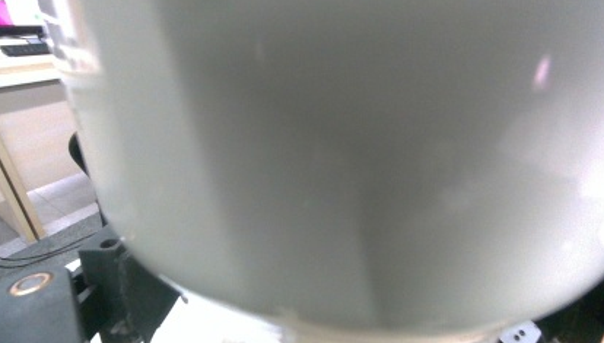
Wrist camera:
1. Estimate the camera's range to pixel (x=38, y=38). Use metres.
1.505 m
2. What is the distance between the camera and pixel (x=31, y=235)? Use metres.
1.495 m
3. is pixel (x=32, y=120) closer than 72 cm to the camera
no
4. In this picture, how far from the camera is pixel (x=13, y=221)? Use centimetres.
145.7 cm
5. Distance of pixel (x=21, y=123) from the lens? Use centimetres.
129.0 cm
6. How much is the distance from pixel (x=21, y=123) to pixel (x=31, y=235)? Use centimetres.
55.8 cm
